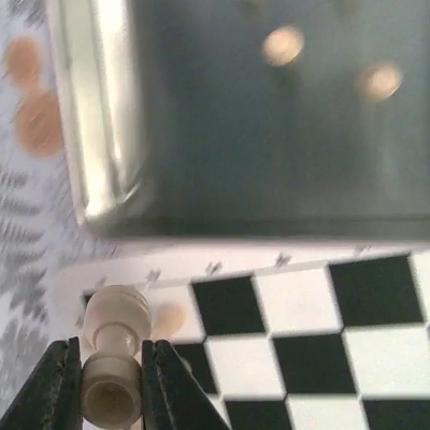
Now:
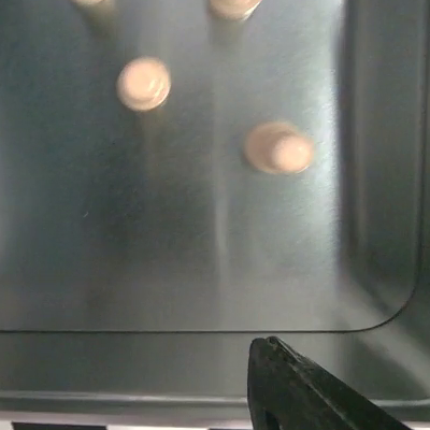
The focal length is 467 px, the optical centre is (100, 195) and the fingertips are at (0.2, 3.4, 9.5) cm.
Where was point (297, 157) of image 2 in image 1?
[384, 83]
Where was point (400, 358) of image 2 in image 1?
out of view
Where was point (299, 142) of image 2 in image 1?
[387, 73]
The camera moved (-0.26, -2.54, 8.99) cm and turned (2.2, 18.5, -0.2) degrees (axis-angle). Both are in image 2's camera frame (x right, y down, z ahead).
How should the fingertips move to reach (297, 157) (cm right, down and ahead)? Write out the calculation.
Same point in image 1: (384, 83)
Lens distortion: small
Corrected for the turn = (384, 83) rotated by (-2.2, -18.5, 0.2) degrees = (205, 115)
Disparity in x = 205 - 297 = -92 px
Pixels from centre = 205 - 100 = 105 px
Depth = (focal length * move right - pixels from centre * move ahead) / disparity = (467 * (-0.26) - 105 * 8.99) / (-92) = (-121.42 - 943.95) / (-92) = -1065.37 / (-92) = 11.6 cm
Right of the camera = (x - centre x) * depth / focal length = (297 - 100) * 11.6 / 467 = 4.9 cm
Down from the camera = (y - centre y) * depth / focal length = (157 - 195) * 11.6 / 467 = -0.9 cm
From the fingertips = (right, down, depth) - fingertips = (4.9, -0.9, 11.6) - (0.2, 3.4, 9.5) = (4.7, -4.3, 2.1) cm
Would closing now pinch that exact spot? no
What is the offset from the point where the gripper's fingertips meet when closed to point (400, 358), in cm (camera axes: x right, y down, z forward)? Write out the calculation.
Same point in image 1: out of view, so can't triangulate
Depth by eye ~ 12.9 cm
Right of the camera = (x - centre x) * depth / focal length = (400 - 100) * 12.9 / 467 = 8.3 cm
Down from the camera = (y - centre y) * depth / focal length = (358 - 195) * 12.9 / 467 = 4.5 cm
From the fingertips = (right, down, depth) - fingertips = (8.3, 4.5, 12.9) - (0.2, 3.4, 9.5) = (8.1, 1.1, 3.4) cm
Would closing now pinch that exact spot? no
